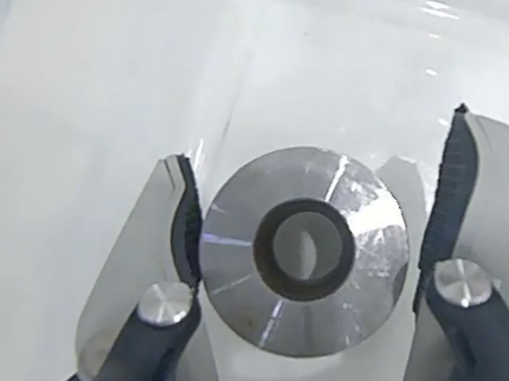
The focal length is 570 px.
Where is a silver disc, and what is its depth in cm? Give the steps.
Pixel: (304, 236)
Endpoints: (200, 252), (407, 252)
Size in the image = 407 - 200 = 207 px
Real size ≈ 3.8 cm
Depth = focal length * real size / size in the image = 570 * 3.8 / 207 = 10.5 cm
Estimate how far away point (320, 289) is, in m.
0.10
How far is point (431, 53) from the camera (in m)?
0.16
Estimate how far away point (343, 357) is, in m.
0.15
